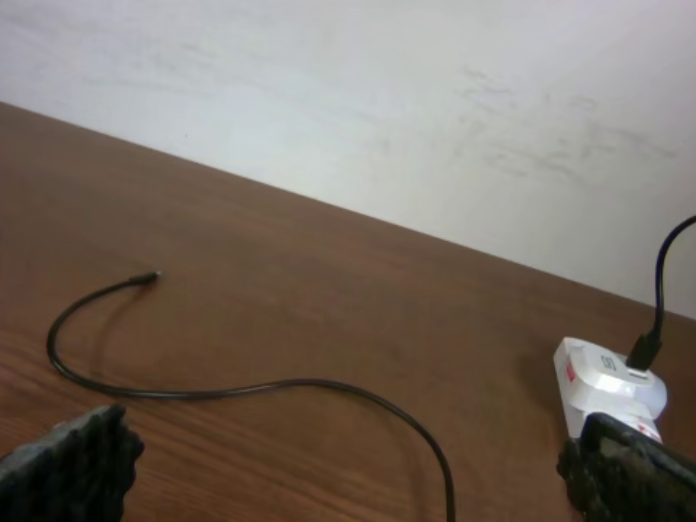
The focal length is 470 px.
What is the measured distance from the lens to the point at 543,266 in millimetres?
620

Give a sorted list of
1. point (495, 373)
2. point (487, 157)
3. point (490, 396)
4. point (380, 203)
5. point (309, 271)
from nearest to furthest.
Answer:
point (490, 396) → point (495, 373) → point (309, 271) → point (487, 157) → point (380, 203)

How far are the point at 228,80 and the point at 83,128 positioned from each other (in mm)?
239

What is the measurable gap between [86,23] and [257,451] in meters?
0.60

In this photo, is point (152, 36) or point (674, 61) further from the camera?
point (152, 36)

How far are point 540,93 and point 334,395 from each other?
41.2cm

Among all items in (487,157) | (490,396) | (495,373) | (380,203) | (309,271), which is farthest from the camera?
(380,203)

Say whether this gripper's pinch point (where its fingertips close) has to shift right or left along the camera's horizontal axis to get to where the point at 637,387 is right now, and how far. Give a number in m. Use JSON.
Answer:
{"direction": "right", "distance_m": 0.209}

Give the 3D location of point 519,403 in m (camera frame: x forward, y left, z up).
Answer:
(0.382, -0.141, -0.117)

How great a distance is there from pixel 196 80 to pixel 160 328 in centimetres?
38.5

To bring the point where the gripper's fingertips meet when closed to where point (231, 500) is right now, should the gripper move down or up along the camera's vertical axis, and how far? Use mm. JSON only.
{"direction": "down", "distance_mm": 96}

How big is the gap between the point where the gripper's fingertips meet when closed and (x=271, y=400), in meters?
0.24

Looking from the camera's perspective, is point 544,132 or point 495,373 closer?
point 495,373

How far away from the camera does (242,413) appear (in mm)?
309

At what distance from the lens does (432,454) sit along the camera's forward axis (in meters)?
0.32

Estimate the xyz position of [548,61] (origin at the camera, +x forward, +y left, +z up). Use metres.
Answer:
(0.512, -0.222, 0.220)

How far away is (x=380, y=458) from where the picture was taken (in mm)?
303

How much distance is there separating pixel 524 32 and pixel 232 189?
390 mm

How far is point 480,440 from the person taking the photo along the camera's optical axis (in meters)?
0.34

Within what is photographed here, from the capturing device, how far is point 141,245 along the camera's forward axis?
1.483 ft

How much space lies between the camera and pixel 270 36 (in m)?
0.57

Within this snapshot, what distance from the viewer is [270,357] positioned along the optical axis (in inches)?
14.16

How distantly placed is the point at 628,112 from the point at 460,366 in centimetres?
35.4

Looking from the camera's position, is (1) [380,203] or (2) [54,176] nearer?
(2) [54,176]

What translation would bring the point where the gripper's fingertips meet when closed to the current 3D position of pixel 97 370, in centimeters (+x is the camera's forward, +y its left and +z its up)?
(21.7, 16.6, -3.8)

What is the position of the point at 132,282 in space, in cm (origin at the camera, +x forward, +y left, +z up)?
(39.7, 18.0, -1.8)

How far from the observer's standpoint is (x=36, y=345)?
318 mm
